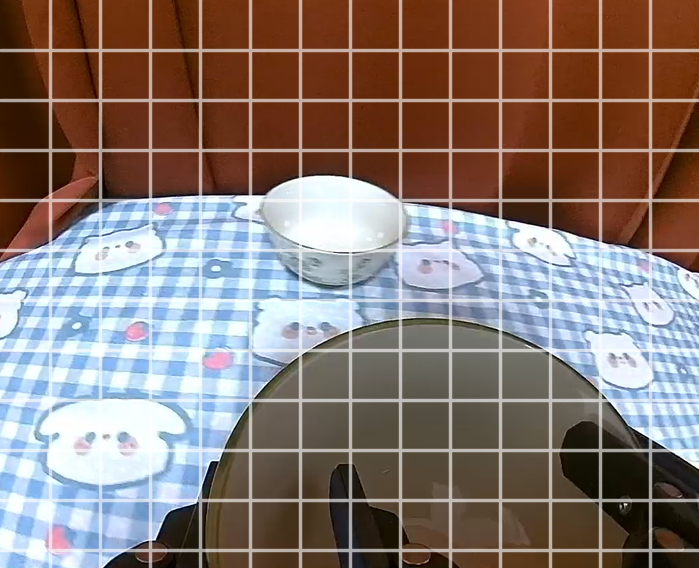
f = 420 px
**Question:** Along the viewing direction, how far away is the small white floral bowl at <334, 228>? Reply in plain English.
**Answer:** 40.2cm, roughly.

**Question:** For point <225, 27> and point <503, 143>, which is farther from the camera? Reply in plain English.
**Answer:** The farther one is point <503, 143>.

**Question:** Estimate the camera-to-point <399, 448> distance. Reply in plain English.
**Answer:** It's about 12.5cm away.

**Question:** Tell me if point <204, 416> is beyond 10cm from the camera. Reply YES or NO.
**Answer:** YES

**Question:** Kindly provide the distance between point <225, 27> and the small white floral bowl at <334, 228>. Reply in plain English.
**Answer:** Just about 23.3cm.

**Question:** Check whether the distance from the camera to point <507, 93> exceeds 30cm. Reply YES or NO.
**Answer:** YES

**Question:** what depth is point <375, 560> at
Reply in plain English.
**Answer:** That's 6.6cm.

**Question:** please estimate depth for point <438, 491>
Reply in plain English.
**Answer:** About 12.6cm from the camera.

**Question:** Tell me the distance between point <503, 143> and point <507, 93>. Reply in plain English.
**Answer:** Approximately 6.5cm.

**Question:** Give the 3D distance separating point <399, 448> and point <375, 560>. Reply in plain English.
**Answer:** That's roughly 6.0cm.

